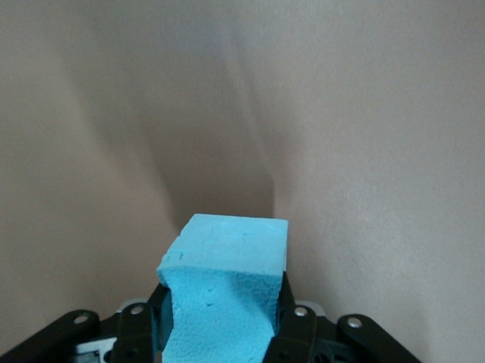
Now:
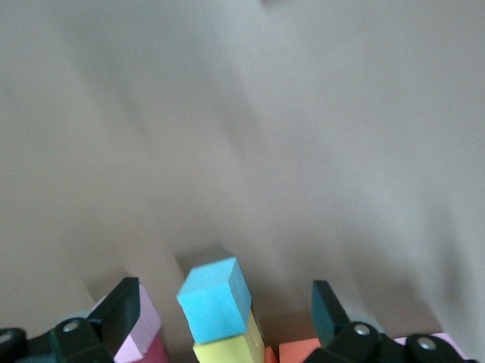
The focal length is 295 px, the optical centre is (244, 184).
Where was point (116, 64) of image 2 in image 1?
[105, 28]
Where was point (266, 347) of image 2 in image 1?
out of view
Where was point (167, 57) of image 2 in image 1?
[192, 22]
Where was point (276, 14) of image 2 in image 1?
out of view
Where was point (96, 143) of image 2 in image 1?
[71, 152]
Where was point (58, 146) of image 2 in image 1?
[15, 150]
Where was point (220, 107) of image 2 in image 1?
[272, 117]
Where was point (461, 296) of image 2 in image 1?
out of view
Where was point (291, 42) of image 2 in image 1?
[418, 15]
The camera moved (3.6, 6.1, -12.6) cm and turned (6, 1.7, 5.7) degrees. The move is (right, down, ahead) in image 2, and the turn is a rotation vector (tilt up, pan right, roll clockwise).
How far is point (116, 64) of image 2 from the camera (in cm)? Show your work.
In image 1: (105, 28)
Lens distortion: small
With the camera's turn undone = (105, 28) rotated by (-6, -1.7, -5.7) degrees = (88, 78)
Shift in x = 88 - 116 = -28 px
Pixels from centre = 88 - 244 = -156 px
Depth = (focal length * move right - pixels from centre * move ahead) / shift = (295 * 3.6 - (-156) * (-12.6)) / (-28) = (1062 - 1965.6) / (-28) = -903.6 / (-28) = 32.3 cm
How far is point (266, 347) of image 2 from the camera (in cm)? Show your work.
In image 1: out of view, so can't triangulate
Depth by eye ~ 37.4 cm
